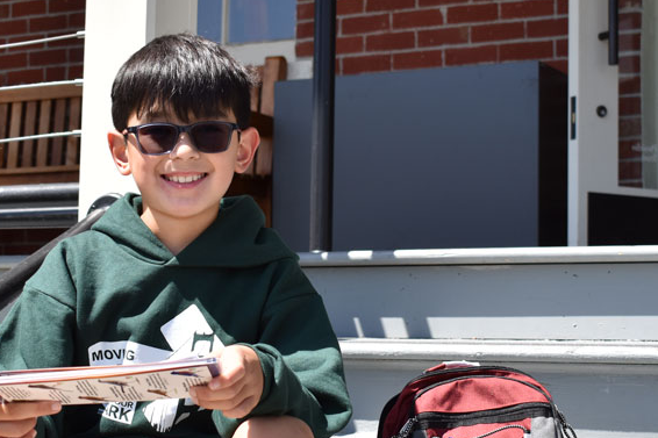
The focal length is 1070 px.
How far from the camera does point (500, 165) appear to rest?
3561 mm

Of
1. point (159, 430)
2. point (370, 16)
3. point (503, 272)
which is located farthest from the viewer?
point (370, 16)

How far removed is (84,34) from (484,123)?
4.64ft

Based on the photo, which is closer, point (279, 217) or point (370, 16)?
point (279, 217)

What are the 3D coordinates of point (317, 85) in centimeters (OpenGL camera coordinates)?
(-3, 32, -258)

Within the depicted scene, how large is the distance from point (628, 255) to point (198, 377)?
1.22 meters

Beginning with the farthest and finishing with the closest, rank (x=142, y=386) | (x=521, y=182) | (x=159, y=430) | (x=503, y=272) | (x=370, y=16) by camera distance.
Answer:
1. (x=370, y=16)
2. (x=521, y=182)
3. (x=503, y=272)
4. (x=159, y=430)
5. (x=142, y=386)

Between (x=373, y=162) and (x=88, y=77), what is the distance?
133 cm

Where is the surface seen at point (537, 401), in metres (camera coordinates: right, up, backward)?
(0.34, -0.30, -1.72)

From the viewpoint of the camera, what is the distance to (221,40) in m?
5.35

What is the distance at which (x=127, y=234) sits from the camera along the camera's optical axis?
5.60 feet

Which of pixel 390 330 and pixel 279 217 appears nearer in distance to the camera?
pixel 390 330

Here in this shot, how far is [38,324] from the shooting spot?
5.28 ft

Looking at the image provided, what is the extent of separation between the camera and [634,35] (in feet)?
13.0

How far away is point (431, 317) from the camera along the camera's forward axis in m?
2.33

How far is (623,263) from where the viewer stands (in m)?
2.20

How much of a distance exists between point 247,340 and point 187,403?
0.43 ft

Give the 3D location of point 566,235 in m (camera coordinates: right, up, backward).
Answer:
(0.84, -0.06, -3.78)

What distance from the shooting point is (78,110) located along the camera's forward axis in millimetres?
4804

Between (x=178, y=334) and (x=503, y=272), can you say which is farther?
(x=503, y=272)

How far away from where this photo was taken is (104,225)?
1736mm

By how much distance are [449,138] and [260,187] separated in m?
0.78

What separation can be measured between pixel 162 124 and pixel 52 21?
3919mm
